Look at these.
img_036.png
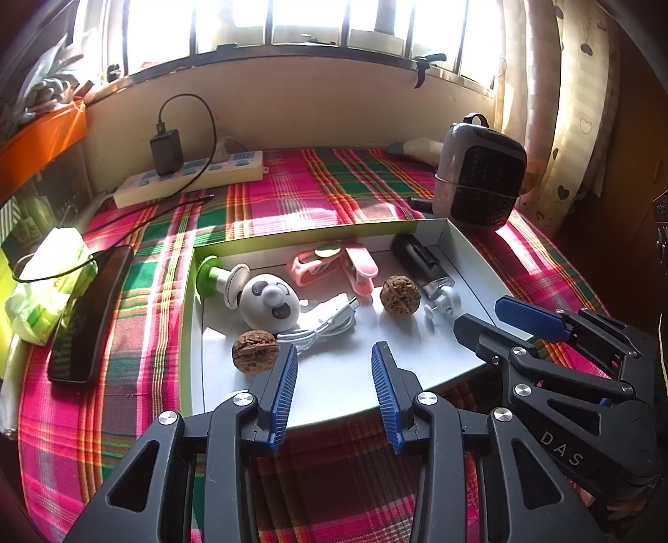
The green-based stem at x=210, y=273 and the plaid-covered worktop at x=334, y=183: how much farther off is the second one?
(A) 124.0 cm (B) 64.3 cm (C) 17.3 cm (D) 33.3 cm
C
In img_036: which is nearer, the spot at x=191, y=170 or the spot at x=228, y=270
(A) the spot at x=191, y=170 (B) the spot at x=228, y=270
B
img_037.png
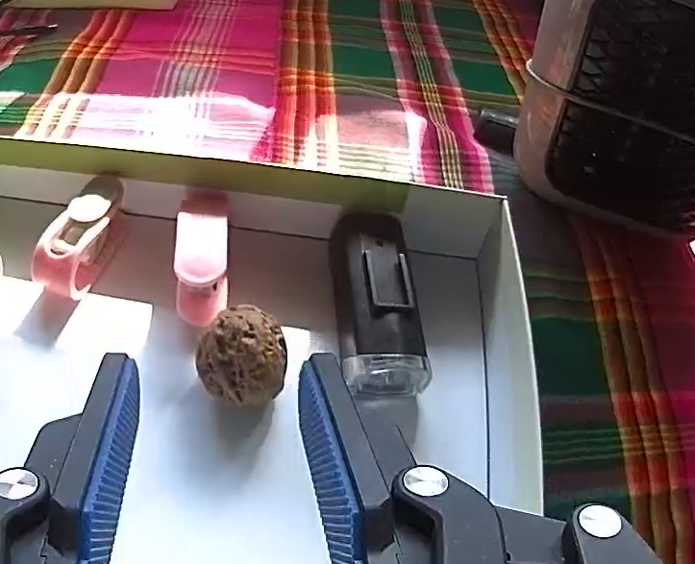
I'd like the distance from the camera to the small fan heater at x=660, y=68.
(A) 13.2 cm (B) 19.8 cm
B
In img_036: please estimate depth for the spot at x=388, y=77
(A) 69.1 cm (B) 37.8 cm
B
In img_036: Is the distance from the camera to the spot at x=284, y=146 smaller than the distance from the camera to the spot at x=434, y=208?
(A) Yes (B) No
B
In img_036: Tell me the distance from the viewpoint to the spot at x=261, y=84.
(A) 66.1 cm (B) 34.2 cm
B
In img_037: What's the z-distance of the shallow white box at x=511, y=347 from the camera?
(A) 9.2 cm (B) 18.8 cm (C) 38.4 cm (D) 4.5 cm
B
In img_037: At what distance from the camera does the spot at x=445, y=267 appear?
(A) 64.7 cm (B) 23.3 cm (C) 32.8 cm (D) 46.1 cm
B
